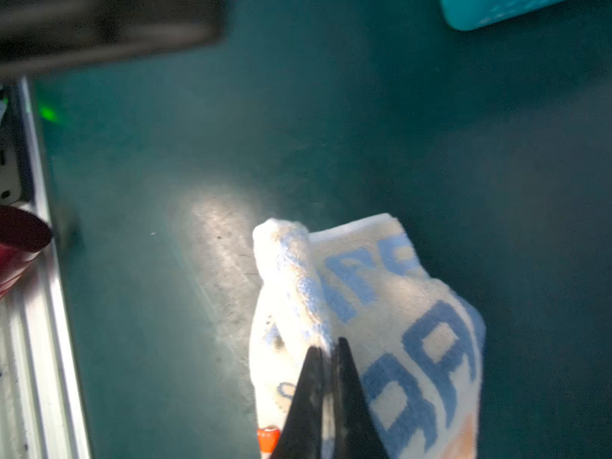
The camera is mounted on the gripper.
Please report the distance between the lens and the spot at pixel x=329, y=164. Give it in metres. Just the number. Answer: 0.211
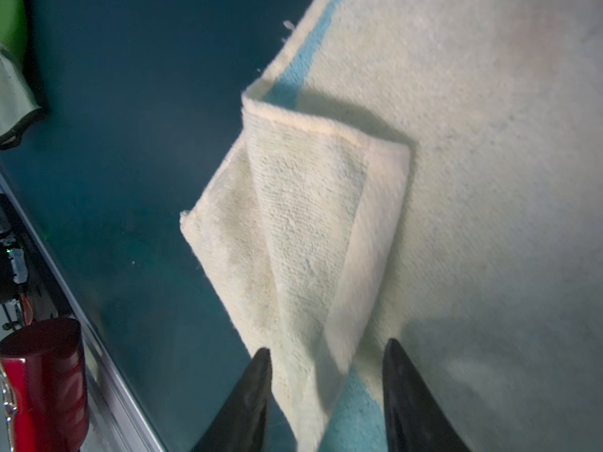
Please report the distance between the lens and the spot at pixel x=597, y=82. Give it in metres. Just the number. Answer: 0.065
